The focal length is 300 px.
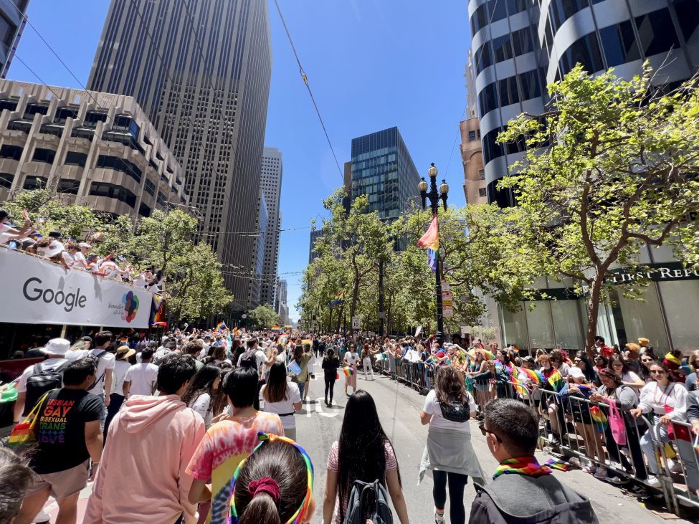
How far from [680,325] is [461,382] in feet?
58.2

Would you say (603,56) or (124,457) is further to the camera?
(603,56)

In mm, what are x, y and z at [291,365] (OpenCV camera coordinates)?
(-1402, 2533, 7271)

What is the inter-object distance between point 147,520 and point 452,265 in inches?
898

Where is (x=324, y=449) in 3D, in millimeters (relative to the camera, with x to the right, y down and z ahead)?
(-491, 3738, 5928)

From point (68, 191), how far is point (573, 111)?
5834cm

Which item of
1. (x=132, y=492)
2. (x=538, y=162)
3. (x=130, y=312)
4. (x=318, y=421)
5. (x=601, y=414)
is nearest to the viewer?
(x=132, y=492)

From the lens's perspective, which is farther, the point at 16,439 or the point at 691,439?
the point at 691,439

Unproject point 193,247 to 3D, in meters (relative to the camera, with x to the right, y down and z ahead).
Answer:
(-17.63, -1.60, 33.99)

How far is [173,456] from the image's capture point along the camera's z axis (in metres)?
2.23

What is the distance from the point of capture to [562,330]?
19338 mm

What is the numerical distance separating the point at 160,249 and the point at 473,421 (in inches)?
1115

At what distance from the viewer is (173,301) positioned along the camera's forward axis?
111 feet

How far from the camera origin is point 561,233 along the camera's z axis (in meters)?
12.2

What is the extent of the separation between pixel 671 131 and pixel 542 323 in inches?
612

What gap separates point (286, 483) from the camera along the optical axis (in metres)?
1.38

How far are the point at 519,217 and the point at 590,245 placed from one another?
2.39m

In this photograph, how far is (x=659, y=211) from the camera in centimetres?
858

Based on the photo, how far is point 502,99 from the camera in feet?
86.6

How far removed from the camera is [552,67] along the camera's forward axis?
2107 centimetres

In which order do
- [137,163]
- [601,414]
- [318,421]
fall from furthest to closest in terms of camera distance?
[137,163], [318,421], [601,414]

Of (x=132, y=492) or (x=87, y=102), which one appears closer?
(x=132, y=492)

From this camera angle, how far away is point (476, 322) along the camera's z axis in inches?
935
